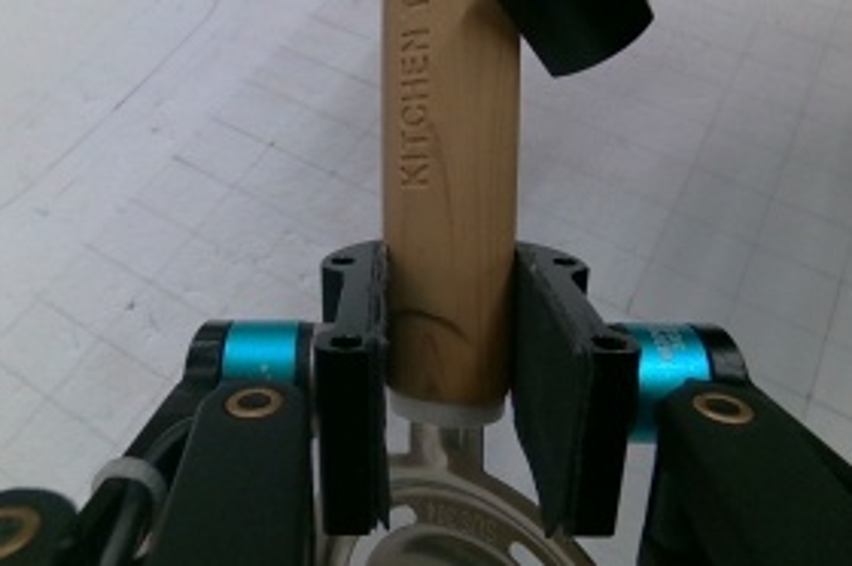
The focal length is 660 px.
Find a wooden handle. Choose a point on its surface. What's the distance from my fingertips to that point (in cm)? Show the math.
Where the fingertips would meet: pixel (440, 310), depth ≈ 11.4 cm
Wooden handle: pixel (448, 28), depth ≈ 9.3 cm
Forward = object depth - fingertip depth = 9.3 - 11.4 = -2.1 cm
Right of the fingertips ≈ 0.0 cm
Down from the fingertips ≈ -4.1 cm
Straight-line distance = sqrt(forward^2 + right^2 + down^2) = sqrt((-2.1)^2 + 0.0^2 + (-4.1)^2) = 4.6 cm
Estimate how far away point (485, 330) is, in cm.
9.0
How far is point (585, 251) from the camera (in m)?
0.189
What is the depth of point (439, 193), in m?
0.089
